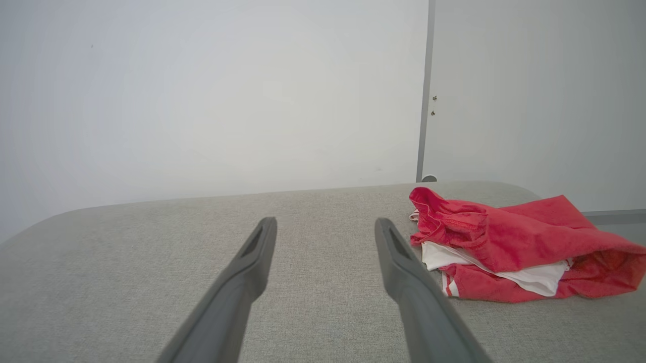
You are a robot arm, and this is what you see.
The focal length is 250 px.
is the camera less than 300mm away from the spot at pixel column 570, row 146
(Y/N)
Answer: N
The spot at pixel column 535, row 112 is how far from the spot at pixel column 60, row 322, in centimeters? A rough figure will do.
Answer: 98cm
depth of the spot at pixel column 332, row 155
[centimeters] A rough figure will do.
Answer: 68cm
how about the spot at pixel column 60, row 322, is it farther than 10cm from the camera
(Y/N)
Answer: Y
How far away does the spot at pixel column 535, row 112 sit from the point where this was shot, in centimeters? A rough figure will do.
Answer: 62cm
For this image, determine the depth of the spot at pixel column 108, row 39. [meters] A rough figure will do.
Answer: 0.55m
